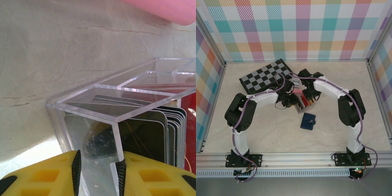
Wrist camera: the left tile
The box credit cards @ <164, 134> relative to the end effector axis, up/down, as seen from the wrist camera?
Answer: 2.1 cm up
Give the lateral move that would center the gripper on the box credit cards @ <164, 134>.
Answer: 3.3 cm right
